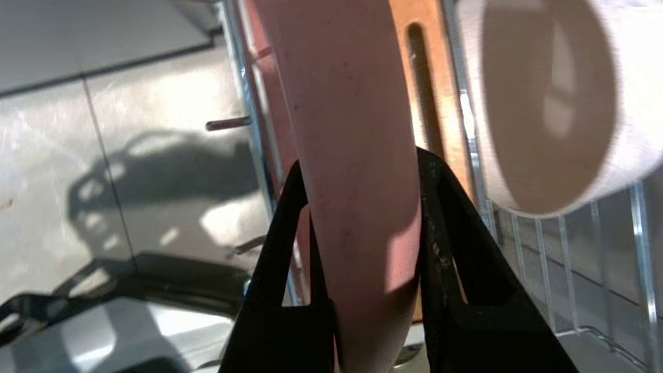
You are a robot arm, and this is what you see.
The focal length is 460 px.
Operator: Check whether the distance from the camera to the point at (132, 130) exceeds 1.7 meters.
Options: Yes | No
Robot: No
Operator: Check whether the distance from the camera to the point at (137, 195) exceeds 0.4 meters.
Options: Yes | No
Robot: Yes
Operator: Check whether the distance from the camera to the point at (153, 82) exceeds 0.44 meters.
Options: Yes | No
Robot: Yes
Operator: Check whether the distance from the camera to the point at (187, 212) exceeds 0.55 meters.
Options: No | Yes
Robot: Yes
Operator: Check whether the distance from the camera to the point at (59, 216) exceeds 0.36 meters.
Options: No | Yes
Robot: Yes
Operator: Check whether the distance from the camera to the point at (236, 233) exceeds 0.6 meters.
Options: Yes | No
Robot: Yes
